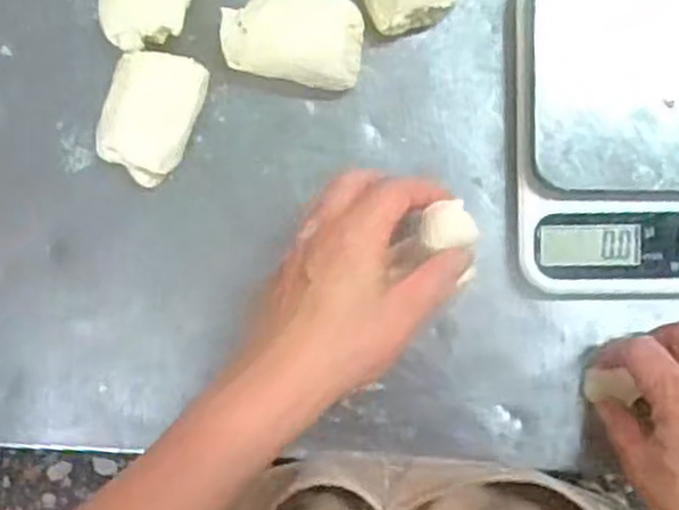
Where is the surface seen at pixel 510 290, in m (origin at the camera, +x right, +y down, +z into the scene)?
(0.096, 0.020, 0.487)

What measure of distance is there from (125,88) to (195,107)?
0.129 feet

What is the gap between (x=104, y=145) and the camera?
48.0 cm

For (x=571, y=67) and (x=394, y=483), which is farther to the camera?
(x=571, y=67)

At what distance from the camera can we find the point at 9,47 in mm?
514

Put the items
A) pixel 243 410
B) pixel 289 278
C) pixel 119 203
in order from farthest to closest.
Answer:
pixel 119 203, pixel 289 278, pixel 243 410

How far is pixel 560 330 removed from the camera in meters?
0.487

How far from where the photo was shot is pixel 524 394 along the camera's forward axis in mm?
492

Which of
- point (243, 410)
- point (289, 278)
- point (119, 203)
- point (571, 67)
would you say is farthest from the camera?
point (119, 203)

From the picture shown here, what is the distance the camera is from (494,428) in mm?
495

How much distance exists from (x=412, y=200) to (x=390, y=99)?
0.324 ft

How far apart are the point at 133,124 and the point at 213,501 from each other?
0.228 m

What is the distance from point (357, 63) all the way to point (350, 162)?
0.058m

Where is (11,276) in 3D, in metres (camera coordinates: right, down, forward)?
(-0.196, 0.013, 0.517)

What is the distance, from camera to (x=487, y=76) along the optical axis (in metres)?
0.490

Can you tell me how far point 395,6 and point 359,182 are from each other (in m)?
0.107

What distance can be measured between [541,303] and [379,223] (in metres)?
0.137

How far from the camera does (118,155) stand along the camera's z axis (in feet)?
1.575

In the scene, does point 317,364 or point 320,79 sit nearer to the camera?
point 317,364

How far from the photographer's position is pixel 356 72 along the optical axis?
1.552ft

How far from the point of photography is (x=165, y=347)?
51.4 centimetres

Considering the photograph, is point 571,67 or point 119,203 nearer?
point 571,67

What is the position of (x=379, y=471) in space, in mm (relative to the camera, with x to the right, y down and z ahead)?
(19, 102, 405)
